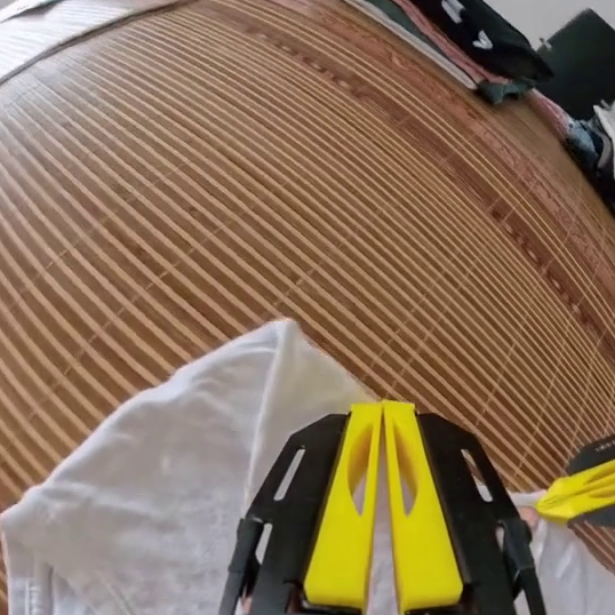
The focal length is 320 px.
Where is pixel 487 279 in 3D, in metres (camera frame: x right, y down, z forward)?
(0.171, -0.036, 0.289)

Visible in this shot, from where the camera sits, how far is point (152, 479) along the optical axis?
156 millimetres

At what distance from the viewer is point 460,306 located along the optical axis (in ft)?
0.863

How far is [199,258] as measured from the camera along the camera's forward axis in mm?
217

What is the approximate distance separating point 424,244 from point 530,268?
0.502 ft

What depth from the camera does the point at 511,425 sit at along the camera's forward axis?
0.752 feet

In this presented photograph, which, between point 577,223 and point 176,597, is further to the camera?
point 577,223

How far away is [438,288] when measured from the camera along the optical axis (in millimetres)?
264

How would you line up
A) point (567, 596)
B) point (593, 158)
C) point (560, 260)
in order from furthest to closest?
point (593, 158)
point (560, 260)
point (567, 596)

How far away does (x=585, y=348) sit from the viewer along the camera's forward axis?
30.3 centimetres

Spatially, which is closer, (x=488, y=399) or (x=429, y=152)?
(x=488, y=399)

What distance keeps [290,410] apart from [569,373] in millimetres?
311

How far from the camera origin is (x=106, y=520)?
13.9 cm

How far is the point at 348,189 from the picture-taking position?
0.281m

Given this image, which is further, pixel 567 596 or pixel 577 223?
pixel 577 223

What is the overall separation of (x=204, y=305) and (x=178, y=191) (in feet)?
0.315

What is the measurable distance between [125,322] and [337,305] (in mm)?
139

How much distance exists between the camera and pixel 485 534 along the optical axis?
2.13 inches

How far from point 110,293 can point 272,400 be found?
124 millimetres

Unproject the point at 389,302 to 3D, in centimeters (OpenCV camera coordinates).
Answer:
(6.1, -0.5, 24.4)

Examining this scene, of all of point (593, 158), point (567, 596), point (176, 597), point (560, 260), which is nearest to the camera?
point (176, 597)

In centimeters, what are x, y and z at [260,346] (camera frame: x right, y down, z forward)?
(-2.9, 2.3, 20.0)

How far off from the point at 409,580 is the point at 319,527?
0.026 m
